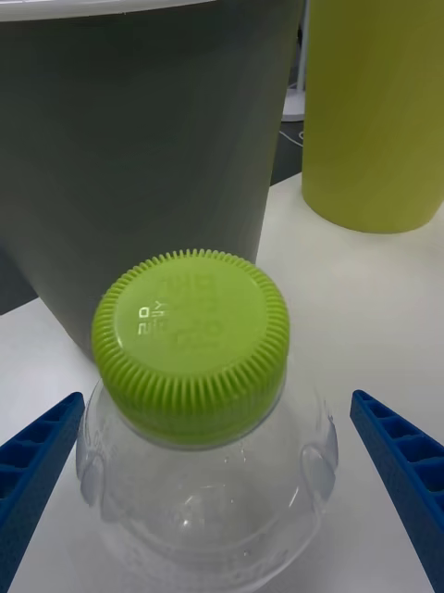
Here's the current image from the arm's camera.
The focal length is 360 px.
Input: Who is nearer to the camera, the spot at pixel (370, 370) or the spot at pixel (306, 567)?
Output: The spot at pixel (306, 567)
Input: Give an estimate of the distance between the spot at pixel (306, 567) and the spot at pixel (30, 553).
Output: 156 mm
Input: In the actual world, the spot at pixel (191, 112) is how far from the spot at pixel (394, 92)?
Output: 230 mm
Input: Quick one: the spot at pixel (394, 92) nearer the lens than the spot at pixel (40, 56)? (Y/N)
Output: N
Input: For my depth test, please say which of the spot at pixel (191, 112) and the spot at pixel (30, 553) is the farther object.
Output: The spot at pixel (30, 553)
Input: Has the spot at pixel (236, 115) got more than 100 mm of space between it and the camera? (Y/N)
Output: Y
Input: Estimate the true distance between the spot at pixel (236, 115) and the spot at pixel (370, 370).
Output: 217 mm
